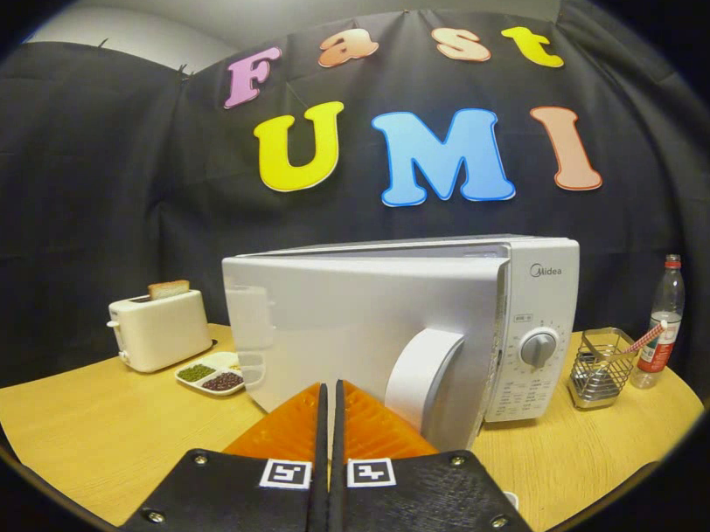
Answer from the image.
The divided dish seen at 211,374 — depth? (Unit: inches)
About 17.1 in.
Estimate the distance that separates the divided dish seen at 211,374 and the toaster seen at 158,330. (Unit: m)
Straight line: 0.157 m.
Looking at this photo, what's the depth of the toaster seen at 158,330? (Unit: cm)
It's about 46.4 cm away.
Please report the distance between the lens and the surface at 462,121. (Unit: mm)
I'd say 642 mm.
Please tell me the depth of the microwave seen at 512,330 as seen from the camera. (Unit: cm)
Looks like 24.2 cm.
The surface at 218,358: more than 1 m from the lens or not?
no
